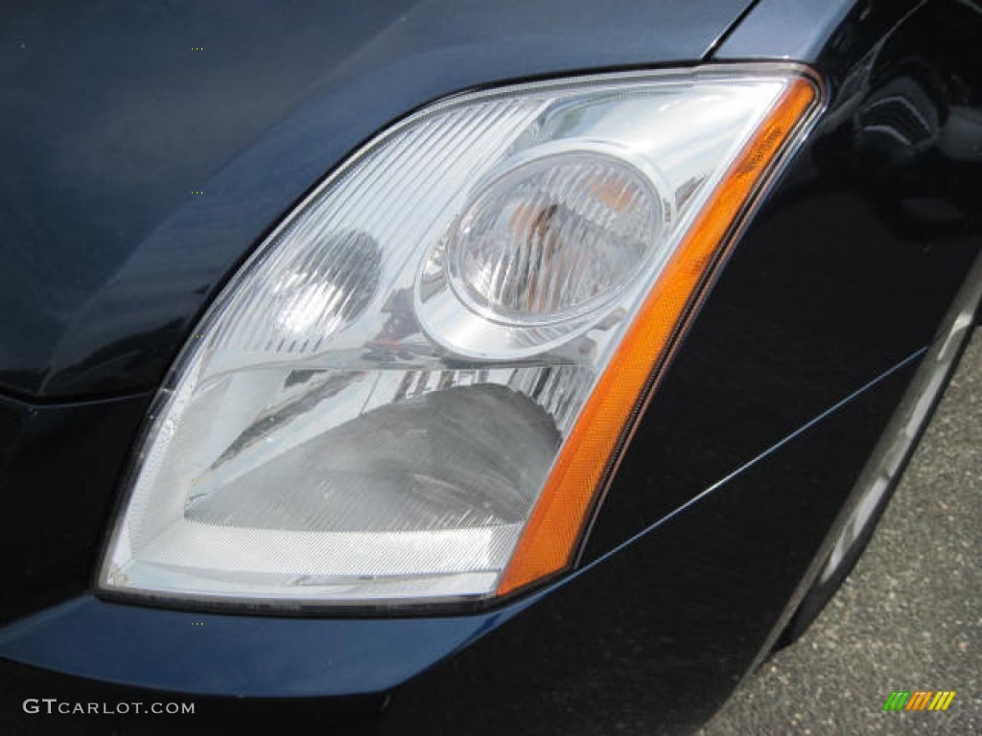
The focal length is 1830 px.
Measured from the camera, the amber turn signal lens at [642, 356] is 1.065 meters away.
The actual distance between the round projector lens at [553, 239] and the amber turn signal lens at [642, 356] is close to 0.092 meters.
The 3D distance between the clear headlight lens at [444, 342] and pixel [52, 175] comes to 0.272 meters.
